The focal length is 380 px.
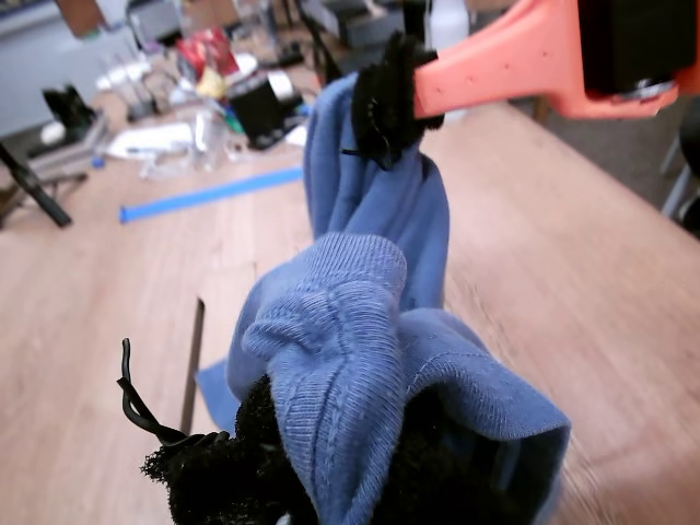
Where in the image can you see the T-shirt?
[351, 328]

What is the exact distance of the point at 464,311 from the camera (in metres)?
0.447
